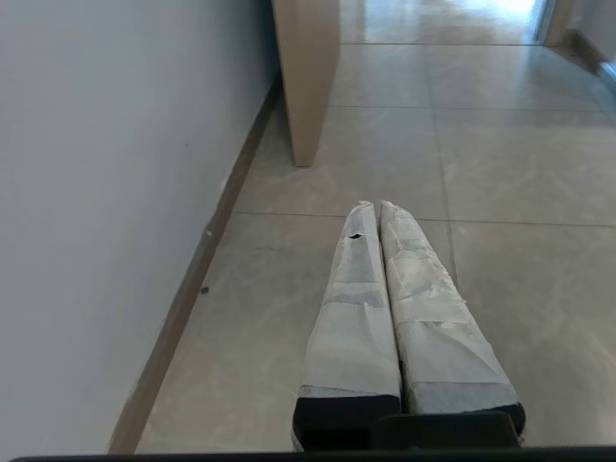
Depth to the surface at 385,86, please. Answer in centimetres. 169.4 cm
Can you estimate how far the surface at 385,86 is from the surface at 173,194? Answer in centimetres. 112.0 cm
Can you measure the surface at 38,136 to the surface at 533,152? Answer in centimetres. 131.0 cm
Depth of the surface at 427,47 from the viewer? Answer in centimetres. 195.8 cm
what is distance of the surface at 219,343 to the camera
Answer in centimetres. 90.3 cm
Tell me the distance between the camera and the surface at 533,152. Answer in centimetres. 130.2 cm
